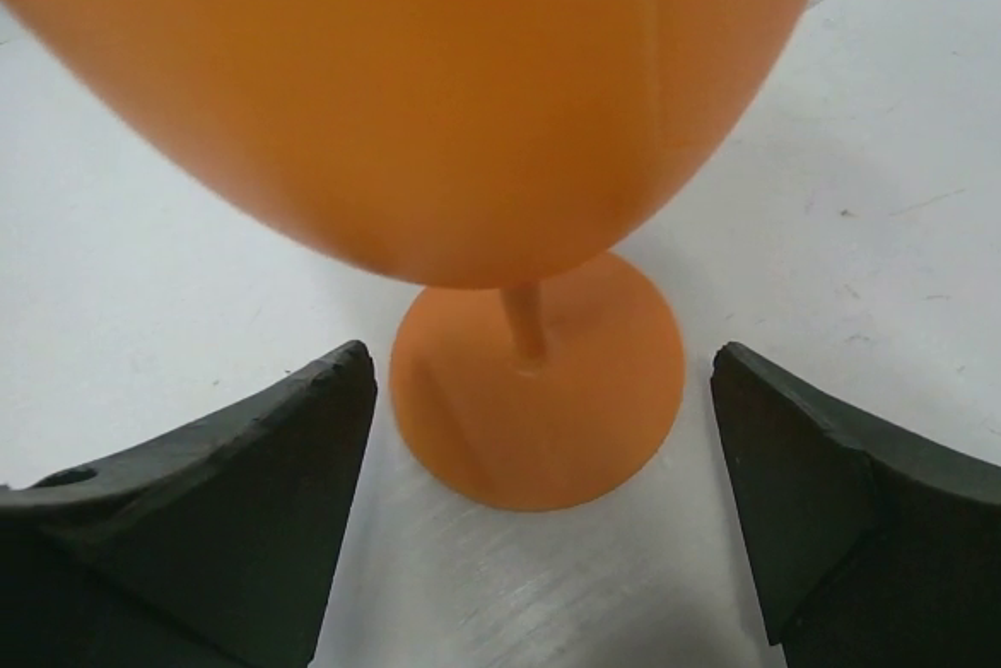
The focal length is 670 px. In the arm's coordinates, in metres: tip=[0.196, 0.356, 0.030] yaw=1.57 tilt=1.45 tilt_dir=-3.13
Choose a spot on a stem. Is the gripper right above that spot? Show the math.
Stem: at (530, 347)
Where the gripper would land: (549, 389)
Error right in the image ≈ -0.005 m
Error up in the image ≈ 0.008 m
Image right, in the arm's axes = (cos(yaw), sin(yaw)) = (cos(1.57), sin(1.57)) = (0.001, 1.000)
Image up, in the arm's axes = (-sin(yaw), cos(yaw)) = (-1.000, 0.001)
Move = error right × image right + error up × image up = -0.005 × (0.001, 1.000) + 0.008 × (-1.000, 0.001) = (-0.008, -0.005) m
New position = tip + move = (0.196, 0.356) + (-0.008, -0.005) = (0.188, 0.351) m
Length of the move = √((-0.008)² + (-0.005)²) = 0.009 m
Lined up (within 0.02 m)? 0.009 < 0.02, so yes
